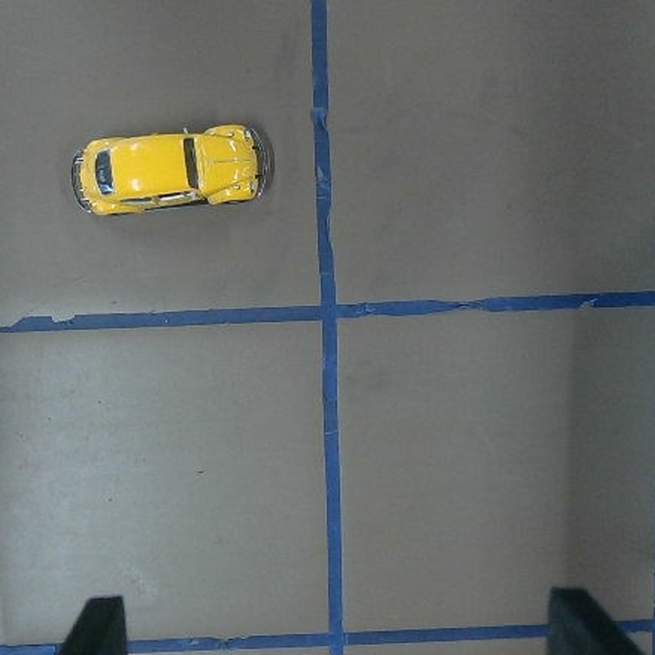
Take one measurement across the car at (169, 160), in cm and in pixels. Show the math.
Actual size ≈ 4.5 cm
Edge pixels: (167, 134), (175, 207)
Size in pixels = √((175 - 167)² + (207 - 134)²) = 73 px
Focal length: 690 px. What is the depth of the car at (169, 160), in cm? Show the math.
Depth = focal length × actual size / size in pixels = 690 × 4.5 / 73 = 42.5 cm
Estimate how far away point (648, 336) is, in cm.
48.0
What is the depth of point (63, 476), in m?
0.494
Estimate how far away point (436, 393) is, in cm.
48.6
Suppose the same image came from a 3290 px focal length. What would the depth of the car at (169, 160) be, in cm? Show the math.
Depth = focal length × actual size / size in pixels = 3290 × 4.5 / 73 = 202.8 cm
